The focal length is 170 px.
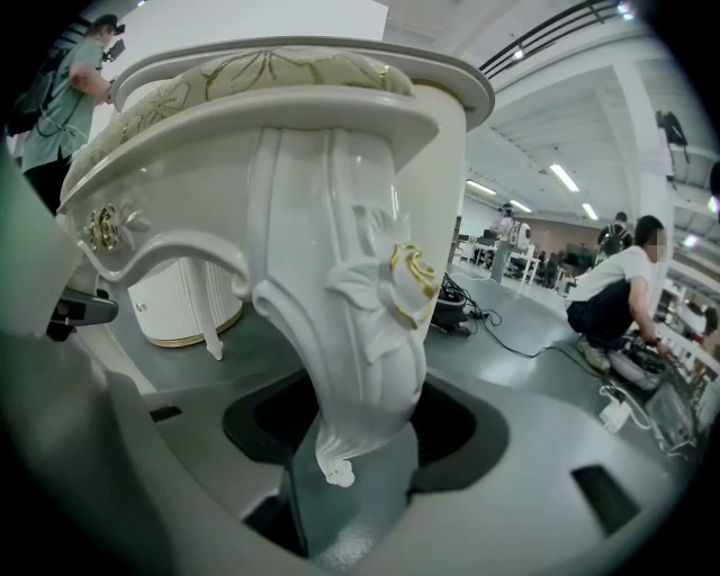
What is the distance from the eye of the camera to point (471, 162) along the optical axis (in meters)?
2.702

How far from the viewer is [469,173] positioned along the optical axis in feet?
9.385

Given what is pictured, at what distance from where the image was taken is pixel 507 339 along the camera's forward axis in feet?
2.076

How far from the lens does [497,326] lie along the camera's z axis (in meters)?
0.695

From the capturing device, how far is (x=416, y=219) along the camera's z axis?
0.796 feet
